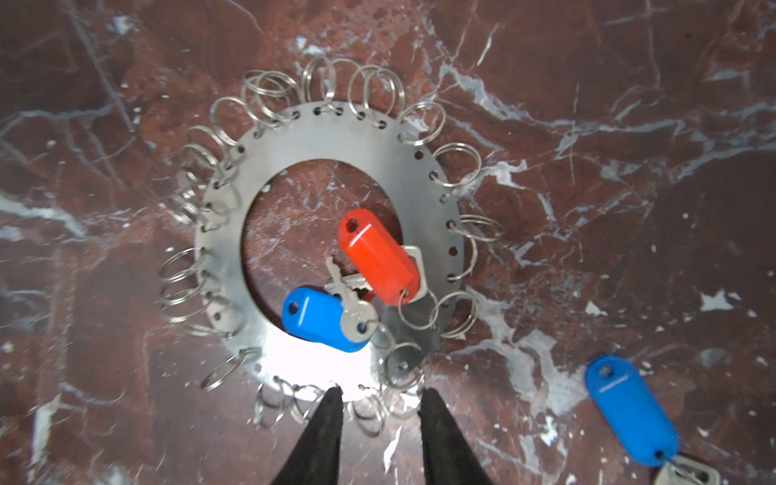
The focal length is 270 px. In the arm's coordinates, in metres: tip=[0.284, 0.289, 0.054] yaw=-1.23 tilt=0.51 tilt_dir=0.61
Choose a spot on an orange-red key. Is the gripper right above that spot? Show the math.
Orange-red key: pixel (381, 260)
Going straight down, the gripper lands at: (388, 352)
Gap right in the image ~ -0.001 m
Gap up in the image ~ 0.044 m
Image right, in the arm's axes = (cos(yaw), sin(yaw)) = (cos(-1.23), sin(-1.23)) = (0.334, -0.942)
Image up, in the arm's axes = (-sin(yaw), cos(yaw)) = (0.942, 0.334)
Move = gap right * image right + gap up * image up = -0.001 * (0.334, -0.942) + 0.044 * (0.942, 0.334) = (0.041, 0.016) m
Goal = tip + move = (0.284, 0.289) + (0.041, 0.016) = (0.325, 0.305) m
Distance to move = sqrt(0.041**2 + 0.016**2) = 0.044 m
Lined up (within 0.02 m)? 0.044 >= 0.02, so no
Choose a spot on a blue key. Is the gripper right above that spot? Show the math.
Blue key: pixel (626, 401)
Going straight down, the gripper lands at: (388, 352)
Gap right in the image ~ 0.108 m
Gap up in the image ~ -0.016 m
Image right, in the arm's axes = (cos(yaw), sin(yaw)) = (cos(-1.23), sin(-1.23)) = (0.334, -0.942)
Image up, in the arm's axes = (-sin(yaw), cos(yaw)) = (0.942, 0.334)
Move = gap right * image right + gap up * image up = 0.108 * (0.334, -0.942) + (-0.016) * (0.942, 0.334) = (0.021, -0.107) m
Goal = tip + move = (0.284, 0.289) + (0.021, -0.107) = (0.305, 0.182) m
Distance to move = sqrt(0.021**2 + (-0.107)**2) = 0.109 m
Lined up (within 0.02 m)? 0.109 >= 0.02, so no
